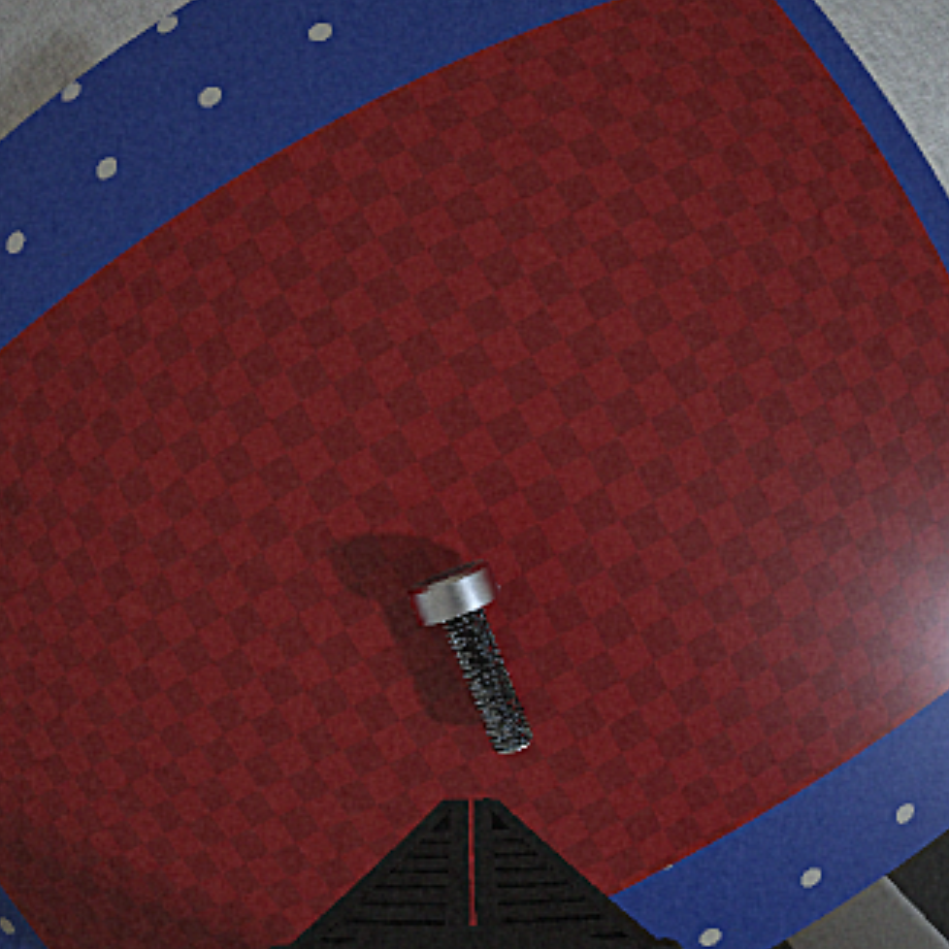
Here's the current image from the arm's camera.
The fingertips lie closer to one of the spot at pixel (682, 129) and the bolt: the bolt.
Counting only the direction the gripper points, the spot at pixel (705, 310) is ahead of the jaw tips by 13.7 centimetres.
The separation between the fingertips and the spot at pixel (708, 507) measures 16.8 centimetres.
From the hand's current position, the spot at pixel (705, 310) is to the right.
